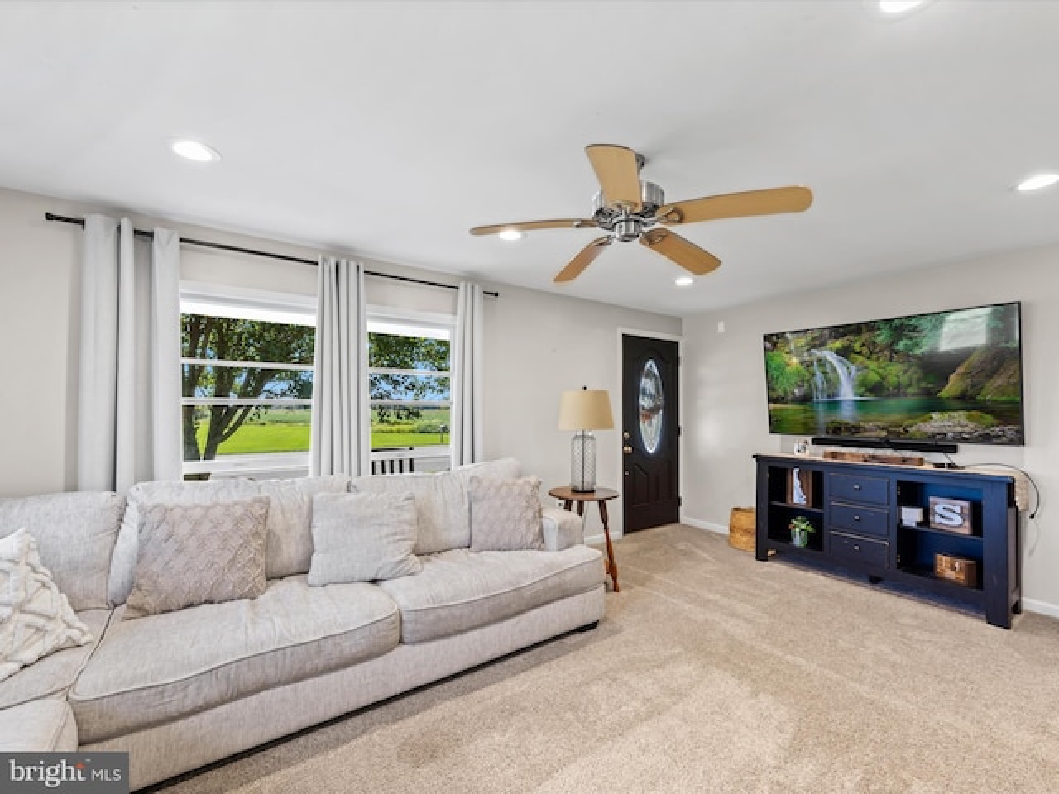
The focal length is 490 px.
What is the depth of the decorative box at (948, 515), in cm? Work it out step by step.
Opposite edges: (929, 515), (973, 515)
Actual size ≈ 29.9 cm
Size in the image = 973 − 929 = 44 px
Depth = focal length × actual size ÷ size in the image = 490 × 29.9 ÷ 44 = 333.0 cm
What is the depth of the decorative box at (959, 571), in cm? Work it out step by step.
Opposite edges: (933, 565), (978, 575)
Actual size ≈ 30.8 cm
Size in the image = √((978 − 933)² + (575 − 565)²) = 46 px
Depth = focal length × actual size ÷ size in the image = 490 × 30.8 ÷ 46 = 328.1 cm
